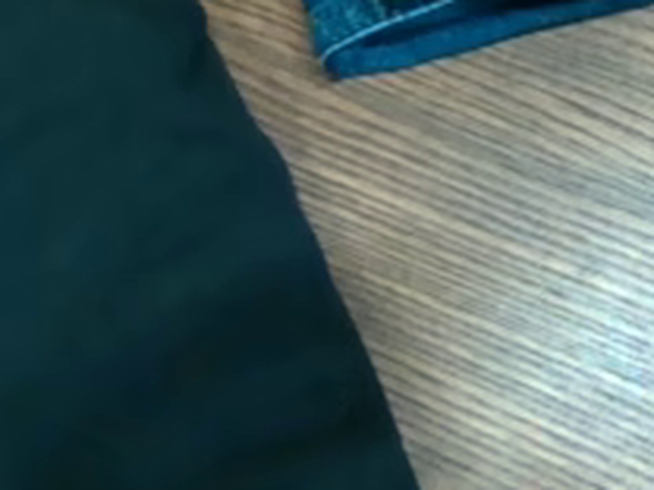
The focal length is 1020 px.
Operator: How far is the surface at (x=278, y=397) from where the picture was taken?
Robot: Estimated at 24.1 cm.
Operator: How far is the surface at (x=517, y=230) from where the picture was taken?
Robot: Estimated at 26.9 cm.
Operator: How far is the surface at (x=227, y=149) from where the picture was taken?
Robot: Estimated at 25.6 cm.
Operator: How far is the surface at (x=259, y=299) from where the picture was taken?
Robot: Estimated at 24.9 cm.
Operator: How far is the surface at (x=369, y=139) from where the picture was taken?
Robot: Estimated at 27.7 cm.
